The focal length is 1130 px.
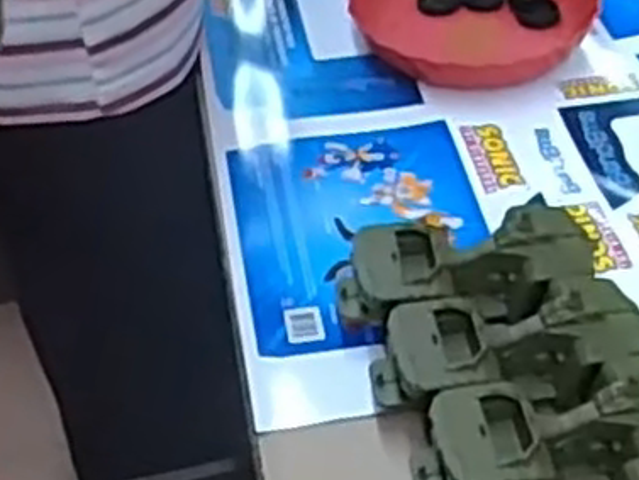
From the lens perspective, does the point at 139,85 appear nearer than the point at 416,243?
No

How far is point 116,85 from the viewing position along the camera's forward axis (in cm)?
102.4

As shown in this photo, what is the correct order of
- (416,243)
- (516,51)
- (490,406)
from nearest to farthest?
(490,406)
(416,243)
(516,51)

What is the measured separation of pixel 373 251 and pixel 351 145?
8.73 inches

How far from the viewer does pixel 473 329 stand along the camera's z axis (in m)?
0.775

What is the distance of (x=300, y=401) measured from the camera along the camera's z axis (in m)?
1.164

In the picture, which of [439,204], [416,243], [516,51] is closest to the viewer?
[416,243]

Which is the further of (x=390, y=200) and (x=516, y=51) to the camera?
(x=516, y=51)

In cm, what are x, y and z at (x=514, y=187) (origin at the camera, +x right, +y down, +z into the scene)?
(16.6, -4.5, 95.6)

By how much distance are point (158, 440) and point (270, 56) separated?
0.463 m

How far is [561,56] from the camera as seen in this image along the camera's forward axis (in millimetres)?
1060

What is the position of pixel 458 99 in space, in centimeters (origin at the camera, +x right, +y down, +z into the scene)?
(13.0, -13.2, 105.8)

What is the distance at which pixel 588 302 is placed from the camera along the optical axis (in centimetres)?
76.2

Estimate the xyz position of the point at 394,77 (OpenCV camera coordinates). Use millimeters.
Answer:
(71, -155, 1077)

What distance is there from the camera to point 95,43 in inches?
39.32

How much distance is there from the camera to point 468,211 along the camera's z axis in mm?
943

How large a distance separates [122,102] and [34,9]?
0.113 m

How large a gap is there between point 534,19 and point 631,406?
21.30 inches

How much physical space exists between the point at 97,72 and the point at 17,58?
6.8cm

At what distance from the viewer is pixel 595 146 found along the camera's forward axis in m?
0.994

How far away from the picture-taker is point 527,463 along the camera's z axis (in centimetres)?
68.6

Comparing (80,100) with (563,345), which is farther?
(80,100)

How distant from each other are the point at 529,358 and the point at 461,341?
48 mm
